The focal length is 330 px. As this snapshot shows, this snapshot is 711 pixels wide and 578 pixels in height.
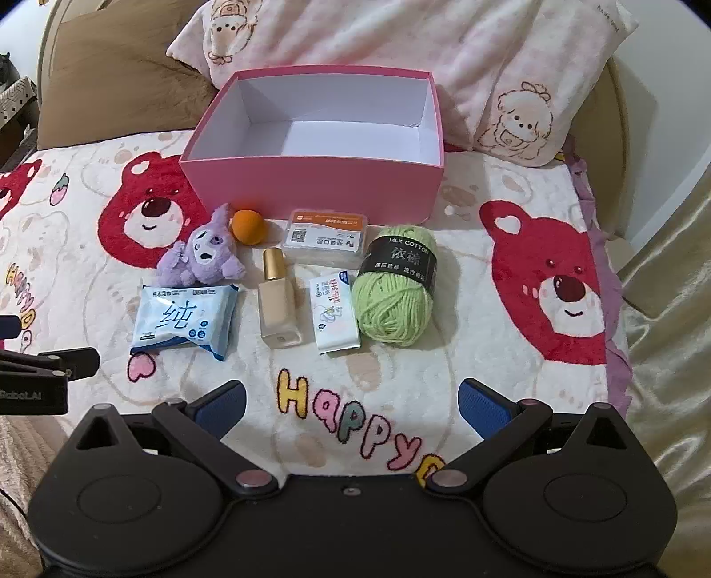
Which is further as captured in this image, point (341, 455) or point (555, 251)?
point (555, 251)

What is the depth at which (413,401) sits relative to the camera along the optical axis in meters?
0.308

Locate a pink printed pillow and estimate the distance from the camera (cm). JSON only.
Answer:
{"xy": [444, 53], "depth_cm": 35.7}

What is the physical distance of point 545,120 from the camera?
37.3 centimetres

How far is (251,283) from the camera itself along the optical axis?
14.35 inches

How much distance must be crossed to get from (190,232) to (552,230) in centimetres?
48.9

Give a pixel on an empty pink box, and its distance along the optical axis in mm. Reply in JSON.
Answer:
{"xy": [311, 187], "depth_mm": 340}

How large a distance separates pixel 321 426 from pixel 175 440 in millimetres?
245

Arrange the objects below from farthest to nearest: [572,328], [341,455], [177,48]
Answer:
1. [177,48]
2. [572,328]
3. [341,455]

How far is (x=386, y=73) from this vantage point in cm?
37.3

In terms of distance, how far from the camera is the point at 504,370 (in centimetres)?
32.1

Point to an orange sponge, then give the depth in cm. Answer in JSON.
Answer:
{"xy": [246, 226], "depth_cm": 36.4}

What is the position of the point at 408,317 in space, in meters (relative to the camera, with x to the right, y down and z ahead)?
(0.050, 0.007, 0.287)

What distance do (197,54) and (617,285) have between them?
738 millimetres

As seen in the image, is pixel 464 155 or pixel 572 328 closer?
pixel 572 328

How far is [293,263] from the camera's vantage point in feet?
1.235

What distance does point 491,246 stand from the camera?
15.03 inches

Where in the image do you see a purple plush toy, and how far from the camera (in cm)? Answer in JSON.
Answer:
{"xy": [202, 260], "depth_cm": 34.0}

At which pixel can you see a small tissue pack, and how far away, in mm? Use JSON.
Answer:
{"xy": [335, 315], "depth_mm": 326}

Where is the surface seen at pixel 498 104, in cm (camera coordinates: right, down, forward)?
(21.6, -29.9, 38.3)

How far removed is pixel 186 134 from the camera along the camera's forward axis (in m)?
0.467

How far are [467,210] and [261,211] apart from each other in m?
0.265

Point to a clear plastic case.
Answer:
(327, 238)
